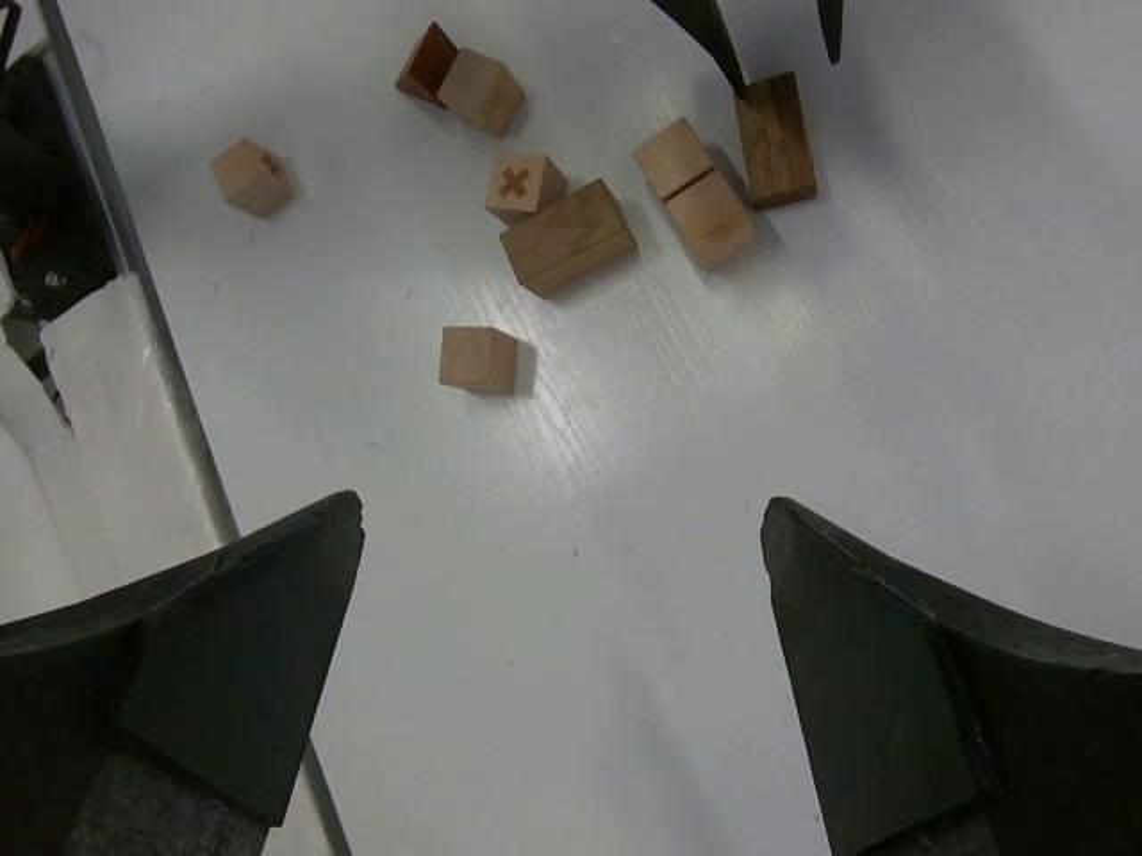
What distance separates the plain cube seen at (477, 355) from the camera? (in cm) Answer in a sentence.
Looking through the camera, the plain cube seen at (477, 355) is about 35.6 cm away.
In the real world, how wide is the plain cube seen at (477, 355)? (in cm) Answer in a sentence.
To fit around the plain cube seen at (477, 355), the fingers should spread 3.9 cm.
